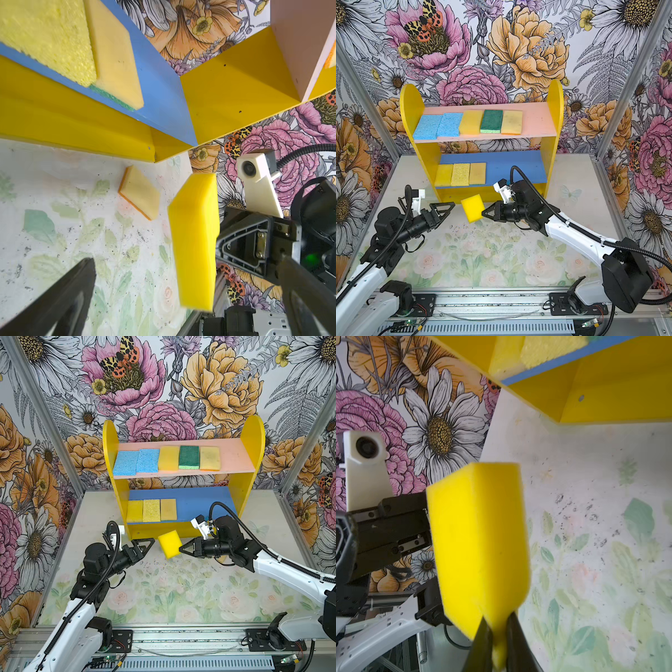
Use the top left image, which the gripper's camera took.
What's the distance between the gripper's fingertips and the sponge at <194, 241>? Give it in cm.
The gap is 4.1 cm.
